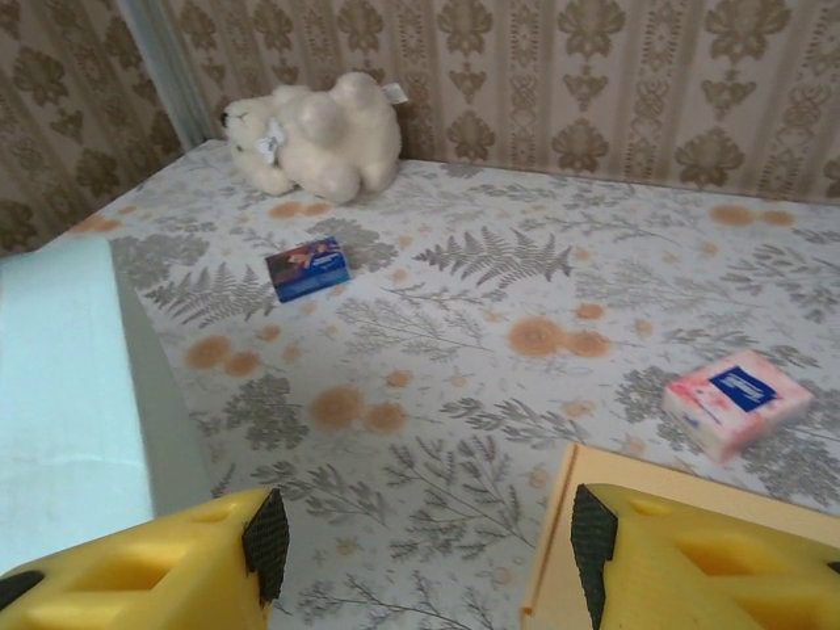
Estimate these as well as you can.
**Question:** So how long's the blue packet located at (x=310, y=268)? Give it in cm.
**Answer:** 7.2

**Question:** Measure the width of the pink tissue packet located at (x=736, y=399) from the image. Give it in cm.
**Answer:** 7.6

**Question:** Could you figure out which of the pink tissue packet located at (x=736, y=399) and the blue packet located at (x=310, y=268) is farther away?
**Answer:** blue packet

